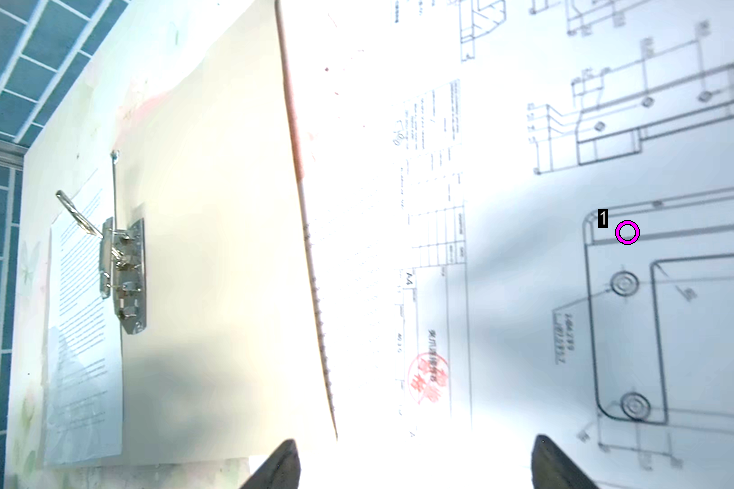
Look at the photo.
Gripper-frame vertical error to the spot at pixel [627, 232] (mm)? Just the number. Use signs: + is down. -51
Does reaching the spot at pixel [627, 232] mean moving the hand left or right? right
